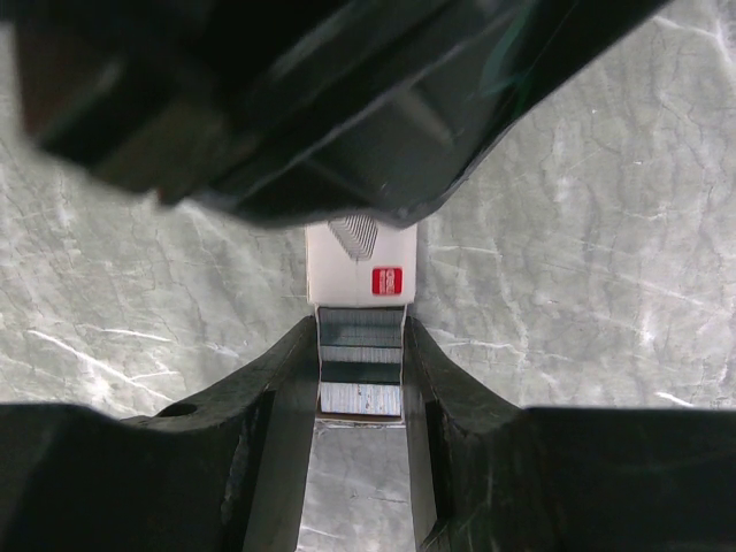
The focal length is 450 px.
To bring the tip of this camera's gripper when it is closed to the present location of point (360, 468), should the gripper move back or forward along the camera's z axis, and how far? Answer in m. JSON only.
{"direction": "forward", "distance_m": 0.023}

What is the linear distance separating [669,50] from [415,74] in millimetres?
117

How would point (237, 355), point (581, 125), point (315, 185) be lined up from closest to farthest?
point (315, 185) < point (581, 125) < point (237, 355)

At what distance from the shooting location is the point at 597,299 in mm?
145

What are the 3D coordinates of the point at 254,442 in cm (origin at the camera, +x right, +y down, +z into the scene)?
(-1.9, 2.7, 7.2)

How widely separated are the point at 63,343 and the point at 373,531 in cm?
13.8

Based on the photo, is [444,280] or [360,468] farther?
[360,468]

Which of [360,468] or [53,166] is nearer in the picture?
[53,166]

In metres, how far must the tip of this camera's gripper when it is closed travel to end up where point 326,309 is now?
0.020

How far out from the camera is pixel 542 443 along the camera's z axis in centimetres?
3.2

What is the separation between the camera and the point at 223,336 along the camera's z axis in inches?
6.06

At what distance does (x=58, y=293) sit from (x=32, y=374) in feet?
0.118

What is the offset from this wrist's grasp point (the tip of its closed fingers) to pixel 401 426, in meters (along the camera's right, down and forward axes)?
(0.015, 0.037, 0.015)

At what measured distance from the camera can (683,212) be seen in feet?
0.443

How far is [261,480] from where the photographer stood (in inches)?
2.97

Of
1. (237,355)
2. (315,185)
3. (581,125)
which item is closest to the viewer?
(315,185)

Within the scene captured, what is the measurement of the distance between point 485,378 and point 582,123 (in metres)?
0.087

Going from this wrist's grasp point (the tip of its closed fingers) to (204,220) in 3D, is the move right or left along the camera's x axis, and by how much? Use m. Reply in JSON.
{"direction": "left", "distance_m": 0.048}

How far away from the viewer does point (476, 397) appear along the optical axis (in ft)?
0.272

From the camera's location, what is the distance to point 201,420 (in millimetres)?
68

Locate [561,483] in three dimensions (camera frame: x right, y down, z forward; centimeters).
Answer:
(1.3, 1.4, 3.0)

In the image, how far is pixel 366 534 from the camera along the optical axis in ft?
0.603

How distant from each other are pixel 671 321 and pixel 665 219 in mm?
36

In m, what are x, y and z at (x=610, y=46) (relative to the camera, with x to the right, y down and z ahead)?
(0.032, -0.032, 0.062)

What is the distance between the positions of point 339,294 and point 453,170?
5.4 cm

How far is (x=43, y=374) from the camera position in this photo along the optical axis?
162mm

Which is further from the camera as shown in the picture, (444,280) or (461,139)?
(444,280)
